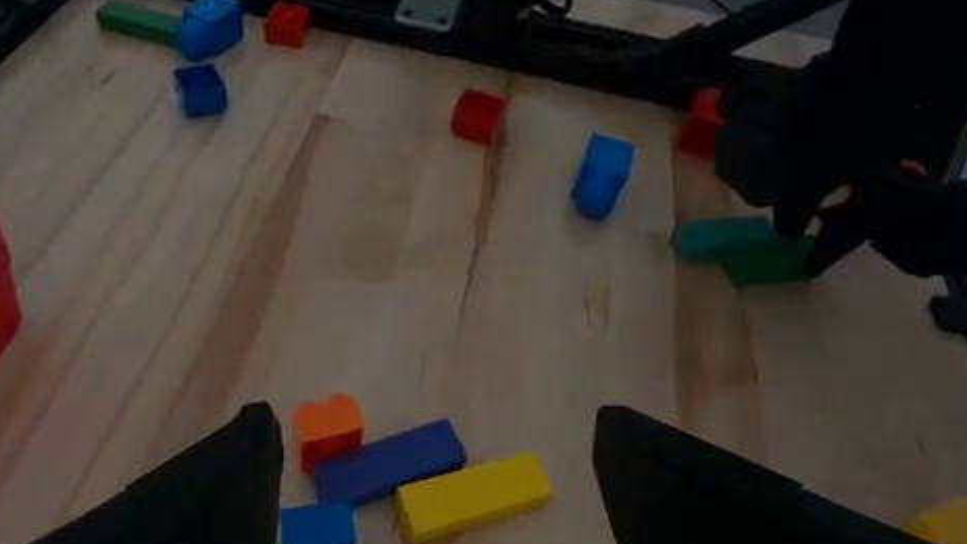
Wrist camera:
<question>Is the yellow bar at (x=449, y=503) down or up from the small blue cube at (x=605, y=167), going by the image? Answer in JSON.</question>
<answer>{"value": "down"}</answer>
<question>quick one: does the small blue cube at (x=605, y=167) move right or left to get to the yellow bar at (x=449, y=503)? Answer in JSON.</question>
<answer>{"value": "left"}</answer>
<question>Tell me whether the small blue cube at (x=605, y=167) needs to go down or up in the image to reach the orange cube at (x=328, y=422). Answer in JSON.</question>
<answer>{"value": "down"}</answer>
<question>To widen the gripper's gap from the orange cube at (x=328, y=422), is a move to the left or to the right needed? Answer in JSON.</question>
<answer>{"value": "right"}</answer>
